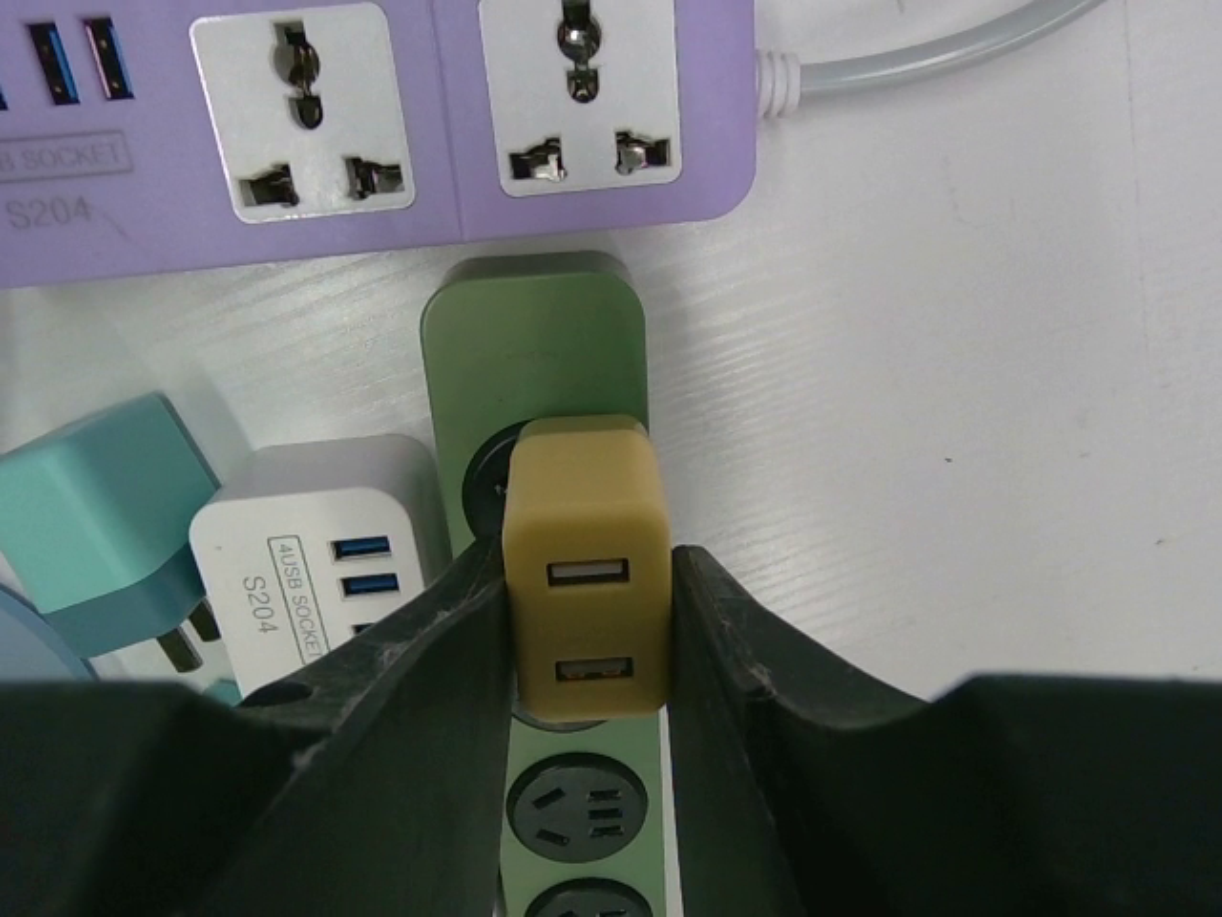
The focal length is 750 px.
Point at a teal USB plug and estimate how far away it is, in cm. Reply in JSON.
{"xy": [104, 495], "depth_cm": 14.9}
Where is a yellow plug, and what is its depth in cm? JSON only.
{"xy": [587, 524], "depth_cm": 11.6}
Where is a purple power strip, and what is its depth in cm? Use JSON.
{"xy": [111, 182], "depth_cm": 13.4}
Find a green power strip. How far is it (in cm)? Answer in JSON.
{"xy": [527, 339], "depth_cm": 14.8}
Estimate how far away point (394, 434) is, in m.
0.185
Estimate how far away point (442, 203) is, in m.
0.137
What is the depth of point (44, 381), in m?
0.176
